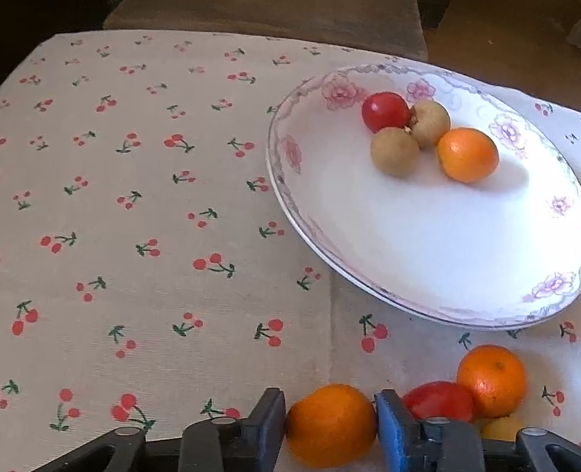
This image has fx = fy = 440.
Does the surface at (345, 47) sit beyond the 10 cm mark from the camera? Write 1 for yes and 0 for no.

1

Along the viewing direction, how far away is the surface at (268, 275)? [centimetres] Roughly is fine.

roughly 21 cm

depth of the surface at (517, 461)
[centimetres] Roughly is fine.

roughly 8 cm

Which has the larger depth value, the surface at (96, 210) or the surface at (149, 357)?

the surface at (96, 210)

